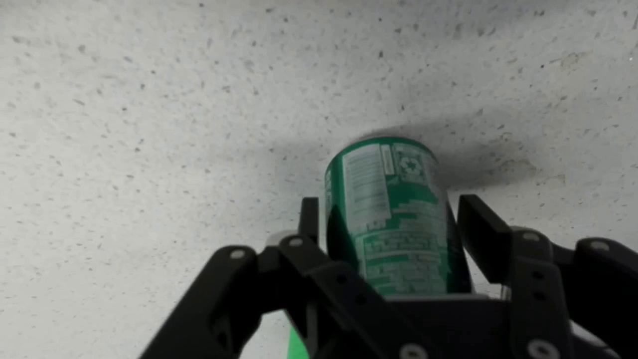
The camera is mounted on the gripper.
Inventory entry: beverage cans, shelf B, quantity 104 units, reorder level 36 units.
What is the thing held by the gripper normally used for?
Holding a drink
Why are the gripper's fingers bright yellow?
The gripper's fingers aren't yellow; they are black.
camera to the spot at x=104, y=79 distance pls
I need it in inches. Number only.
5.8
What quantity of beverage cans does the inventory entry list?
The entry lists a quantity of 104 units.
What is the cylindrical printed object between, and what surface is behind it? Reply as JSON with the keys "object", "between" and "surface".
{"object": "can", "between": "the black gripper fingers", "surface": "pale speckled surface"}
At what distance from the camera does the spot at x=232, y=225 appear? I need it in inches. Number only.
8.6
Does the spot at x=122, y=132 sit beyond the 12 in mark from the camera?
No
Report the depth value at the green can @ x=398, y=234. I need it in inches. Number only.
5.2
